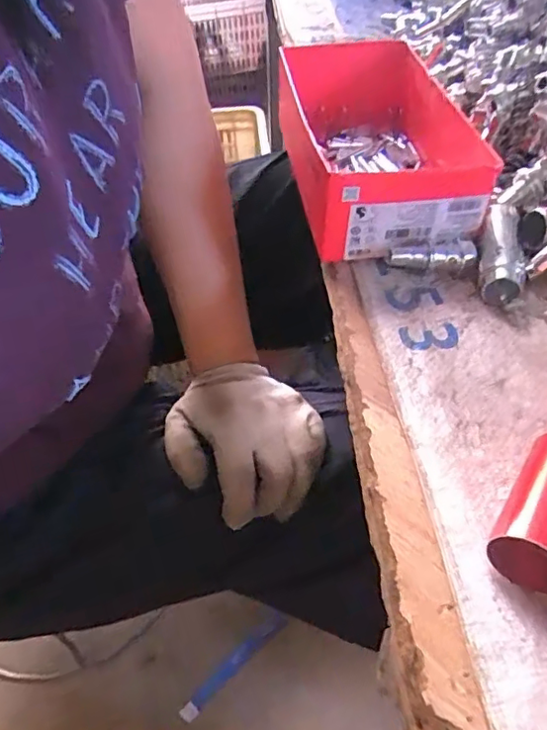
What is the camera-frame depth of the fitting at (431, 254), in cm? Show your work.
Opposite edges: (385, 263), (478, 252)
Actual size across the line of sight ≈ 5.6 cm
Apparent size = sqrt((478 - 385)^2 + (263 - 252)^2) = 94 px
Focal length ≈ 560 px
Distance = focal length * actual size / apparent size = 560 * 5.6 / 94 = 33.4 cm
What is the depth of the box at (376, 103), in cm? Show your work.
Opposite edges: (289, 161), (502, 161)
Actual size across the line of sight ≈ 14.7 cm
Apparent size = 502 - 289 = 213 px
Distance = focal length * actual size / apparent size = 560 * 14.7 / 213 = 38.6 cm
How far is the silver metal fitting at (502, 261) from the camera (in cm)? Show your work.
Opposite edges: (502, 204), (502, 306)
Actual size across the line of sight ≈ 6.2 cm
Apparent size = 306 - 204 = 102 px
Distance = focal length * actual size / apparent size = 560 * 6.2 / 102 = 34.0 cm
